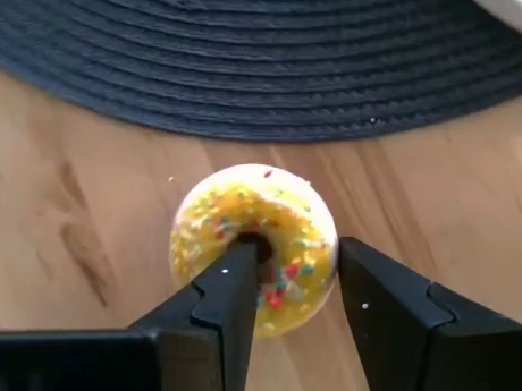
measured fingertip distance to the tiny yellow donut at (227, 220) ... 26 mm.
